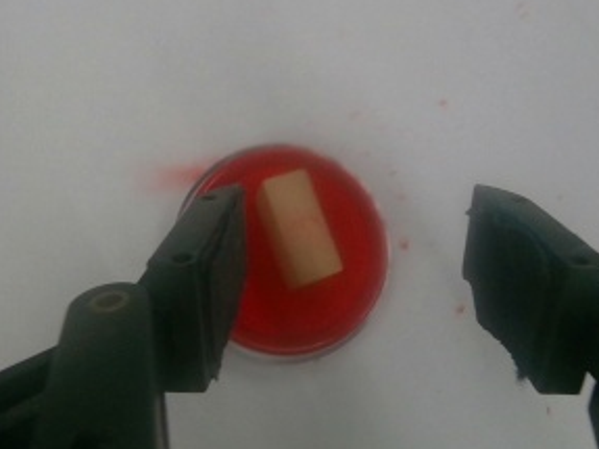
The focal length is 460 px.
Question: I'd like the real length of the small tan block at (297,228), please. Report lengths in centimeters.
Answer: around 3.4 cm

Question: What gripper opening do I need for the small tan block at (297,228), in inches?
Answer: around 0.7 in

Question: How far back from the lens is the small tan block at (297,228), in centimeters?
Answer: around 13.7 cm

